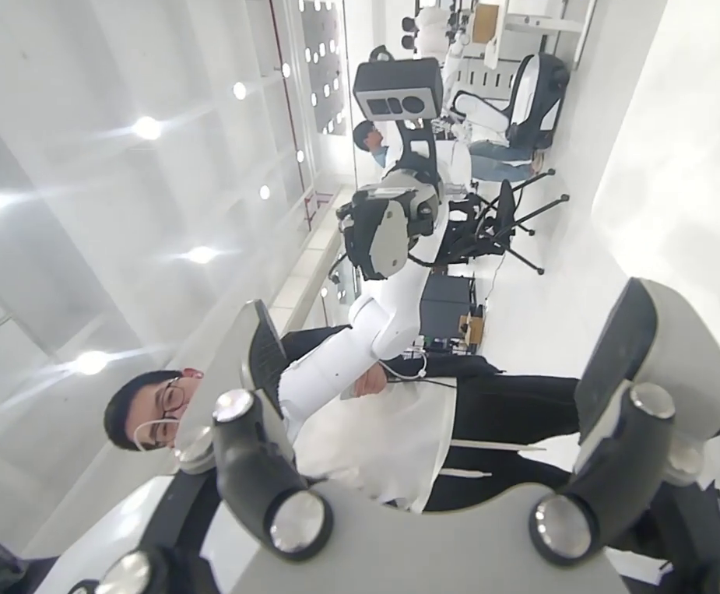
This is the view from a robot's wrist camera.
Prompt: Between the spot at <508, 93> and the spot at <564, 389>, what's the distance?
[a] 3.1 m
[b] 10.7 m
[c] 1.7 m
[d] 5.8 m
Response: a

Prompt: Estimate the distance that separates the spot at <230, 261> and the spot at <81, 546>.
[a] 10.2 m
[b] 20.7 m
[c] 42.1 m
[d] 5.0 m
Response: d

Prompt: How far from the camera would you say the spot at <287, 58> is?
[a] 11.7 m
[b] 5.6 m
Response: b

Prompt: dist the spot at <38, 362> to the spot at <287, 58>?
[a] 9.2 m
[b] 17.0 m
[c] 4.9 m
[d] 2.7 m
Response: c

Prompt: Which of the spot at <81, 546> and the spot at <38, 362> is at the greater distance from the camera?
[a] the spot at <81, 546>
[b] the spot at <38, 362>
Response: b

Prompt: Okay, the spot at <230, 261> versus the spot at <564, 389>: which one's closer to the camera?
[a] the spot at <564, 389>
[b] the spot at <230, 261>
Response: a

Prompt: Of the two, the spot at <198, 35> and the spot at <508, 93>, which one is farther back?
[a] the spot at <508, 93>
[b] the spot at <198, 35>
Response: b

